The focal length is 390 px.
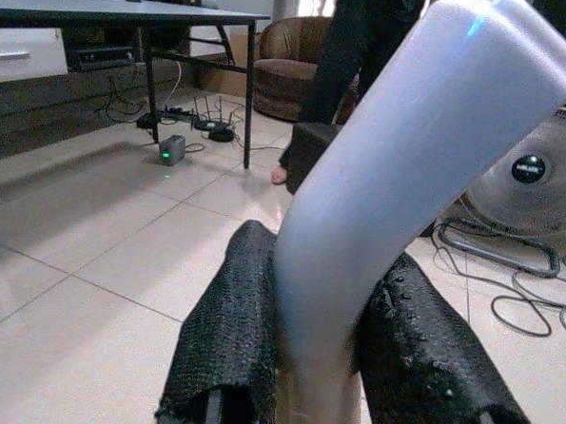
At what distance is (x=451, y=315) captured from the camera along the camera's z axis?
6.5 centimetres

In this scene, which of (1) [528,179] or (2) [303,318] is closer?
(2) [303,318]

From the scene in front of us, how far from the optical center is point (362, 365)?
0.071 meters

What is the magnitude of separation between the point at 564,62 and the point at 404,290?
4.6 cm

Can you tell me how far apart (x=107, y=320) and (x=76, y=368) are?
0.130 m

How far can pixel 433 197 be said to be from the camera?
2.50 inches

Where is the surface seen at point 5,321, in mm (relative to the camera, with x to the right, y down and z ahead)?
(-632, 250, 863)

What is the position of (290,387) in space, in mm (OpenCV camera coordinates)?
(2, 37, 80)

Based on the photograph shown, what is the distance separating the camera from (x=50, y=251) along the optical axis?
1089 millimetres

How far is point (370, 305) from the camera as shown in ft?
0.223

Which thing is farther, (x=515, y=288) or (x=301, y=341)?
(x=515, y=288)

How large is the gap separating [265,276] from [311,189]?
0.019 metres

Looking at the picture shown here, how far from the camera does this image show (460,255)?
1269 mm

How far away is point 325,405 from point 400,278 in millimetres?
33

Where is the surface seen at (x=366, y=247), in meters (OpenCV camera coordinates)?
(0.014, 0.006, 0.065)

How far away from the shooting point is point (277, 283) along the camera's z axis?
0.075 meters

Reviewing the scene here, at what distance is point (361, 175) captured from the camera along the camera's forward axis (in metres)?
0.064

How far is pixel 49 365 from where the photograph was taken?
782 mm

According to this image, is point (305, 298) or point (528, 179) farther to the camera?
point (528, 179)

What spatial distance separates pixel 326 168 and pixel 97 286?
1052 mm

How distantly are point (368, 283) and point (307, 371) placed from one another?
0.024 m
